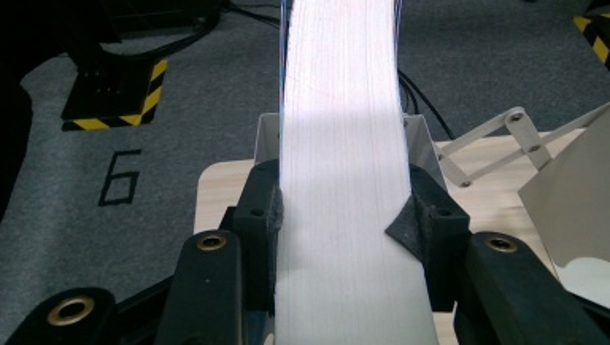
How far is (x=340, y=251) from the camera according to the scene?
8.1 cm

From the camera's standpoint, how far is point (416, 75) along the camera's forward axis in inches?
50.60

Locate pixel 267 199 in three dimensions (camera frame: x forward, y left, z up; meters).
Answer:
(0.082, 0.009, -0.006)

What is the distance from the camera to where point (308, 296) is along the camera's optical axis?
0.076m

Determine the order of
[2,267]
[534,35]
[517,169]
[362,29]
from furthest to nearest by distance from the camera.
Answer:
1. [534,35]
2. [2,267]
3. [517,169]
4. [362,29]

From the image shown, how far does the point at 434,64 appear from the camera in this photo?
130.7 centimetres

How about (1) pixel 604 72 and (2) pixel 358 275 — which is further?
(1) pixel 604 72

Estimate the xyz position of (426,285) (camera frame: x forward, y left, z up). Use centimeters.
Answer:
(7.9, -2.8, -2.6)

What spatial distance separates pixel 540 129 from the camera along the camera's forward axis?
3.701 ft

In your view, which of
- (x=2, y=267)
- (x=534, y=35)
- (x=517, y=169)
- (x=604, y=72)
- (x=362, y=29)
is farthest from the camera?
(x=534, y=35)

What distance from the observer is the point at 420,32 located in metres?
1.407

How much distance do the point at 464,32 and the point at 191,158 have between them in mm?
1177

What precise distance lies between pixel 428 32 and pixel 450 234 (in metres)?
1.526

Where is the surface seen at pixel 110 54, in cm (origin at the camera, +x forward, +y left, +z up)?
(129.9, 74.0, 44.7)

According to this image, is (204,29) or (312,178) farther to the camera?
(204,29)

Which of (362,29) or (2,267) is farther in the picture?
(2,267)

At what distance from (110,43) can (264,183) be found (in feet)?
5.437

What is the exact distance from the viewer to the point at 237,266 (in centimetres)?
6.5

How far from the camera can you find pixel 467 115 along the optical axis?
1.176m

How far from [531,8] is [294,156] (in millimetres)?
1791

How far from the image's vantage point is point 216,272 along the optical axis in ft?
0.207

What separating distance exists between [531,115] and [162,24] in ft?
4.815

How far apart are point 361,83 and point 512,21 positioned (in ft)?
5.460
